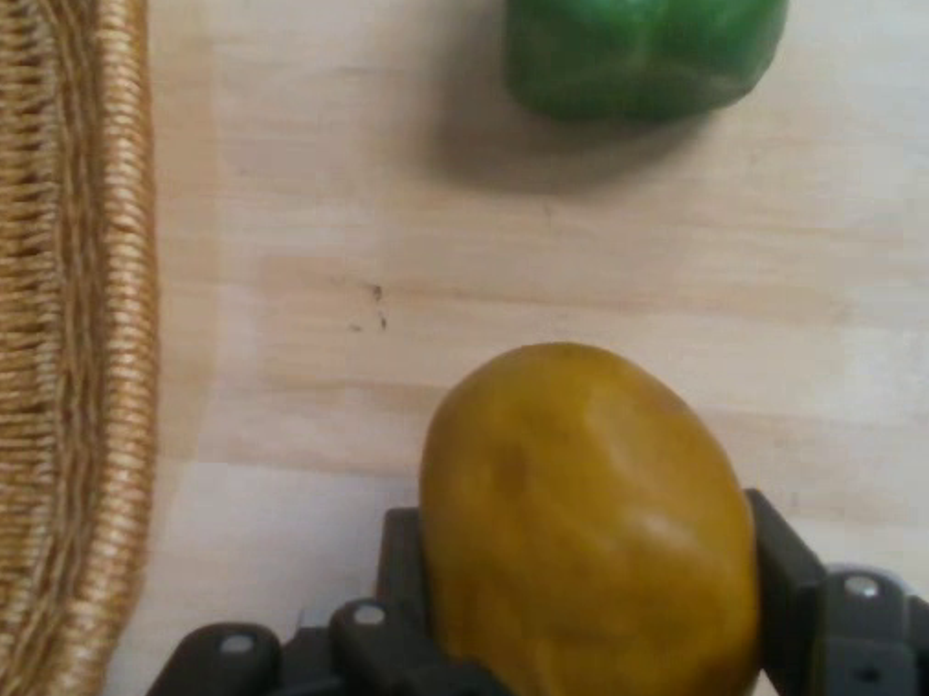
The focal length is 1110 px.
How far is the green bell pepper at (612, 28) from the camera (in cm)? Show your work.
Physical size ~ 6.2 cm
Opposite edges: (505, 28), (783, 28)
Size in the image = 783 - 505 = 278 px
Distance = focal length * physical size / size in the image = 1110 * 6.2 / 278 = 24.8 cm
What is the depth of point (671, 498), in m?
0.155
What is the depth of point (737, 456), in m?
0.268
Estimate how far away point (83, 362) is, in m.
0.282
